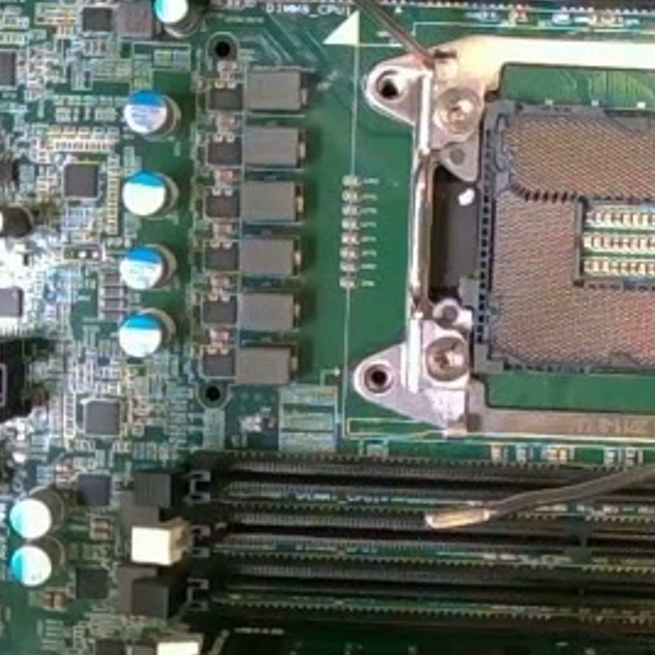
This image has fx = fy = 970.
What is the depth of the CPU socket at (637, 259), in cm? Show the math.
Real size: about 7.5 cm
Endpoints: (631, 438), (646, 45)
Size in pixels = sqrt((646 - 631)^2 + (438 - 45)^2) = 393 px
Depth = focal length * real size / size in pixels = 970 * 7.5 / 393 = 18.5 cm
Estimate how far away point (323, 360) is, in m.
0.187
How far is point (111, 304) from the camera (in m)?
0.187
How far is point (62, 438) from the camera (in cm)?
18.9
